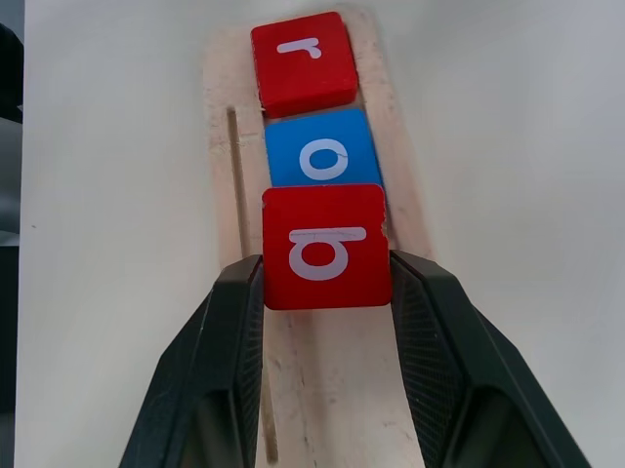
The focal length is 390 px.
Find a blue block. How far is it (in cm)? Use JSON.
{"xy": [324, 148], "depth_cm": 11.6}
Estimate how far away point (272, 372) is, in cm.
10.4
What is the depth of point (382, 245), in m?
0.096
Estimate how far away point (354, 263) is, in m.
0.095
